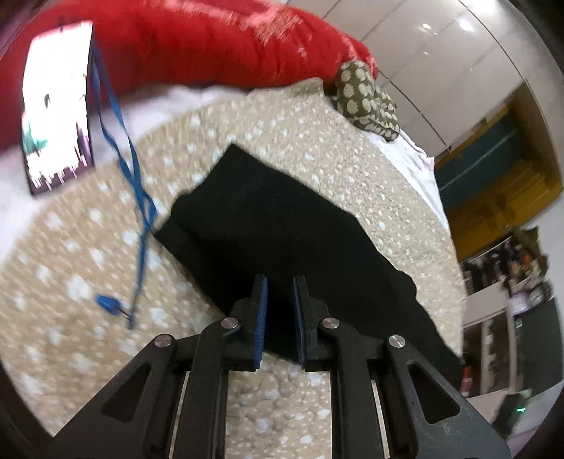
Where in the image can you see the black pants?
282,226
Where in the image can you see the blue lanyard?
123,170
